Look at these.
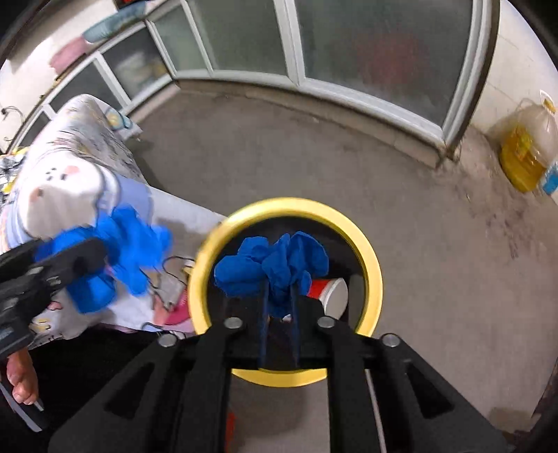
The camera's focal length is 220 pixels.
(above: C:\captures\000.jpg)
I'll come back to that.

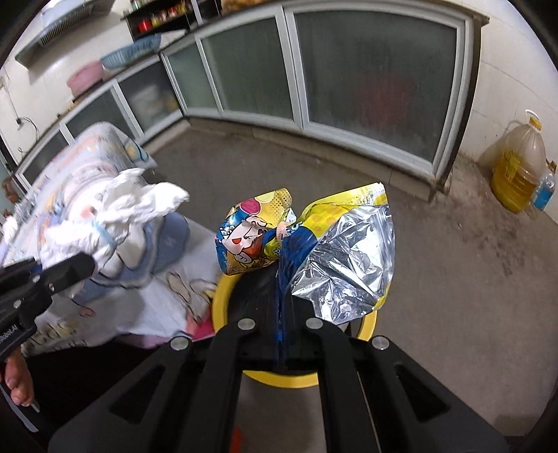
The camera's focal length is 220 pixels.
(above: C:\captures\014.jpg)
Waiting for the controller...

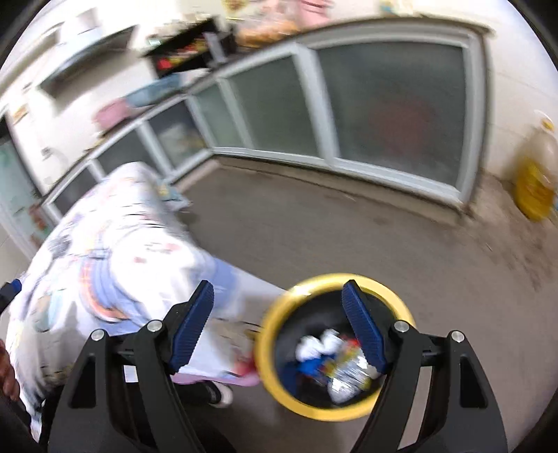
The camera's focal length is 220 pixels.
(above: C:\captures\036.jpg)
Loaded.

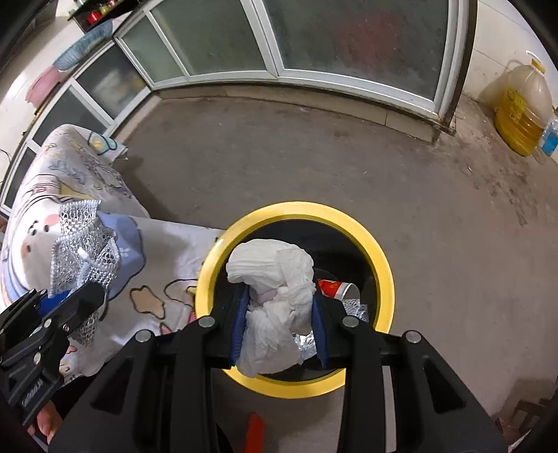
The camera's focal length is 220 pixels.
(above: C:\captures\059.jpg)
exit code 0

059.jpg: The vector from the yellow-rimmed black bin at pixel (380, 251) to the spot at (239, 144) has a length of 707 mm.
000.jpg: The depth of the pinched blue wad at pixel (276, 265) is 117 mm.
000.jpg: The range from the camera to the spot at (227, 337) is 72 mm.
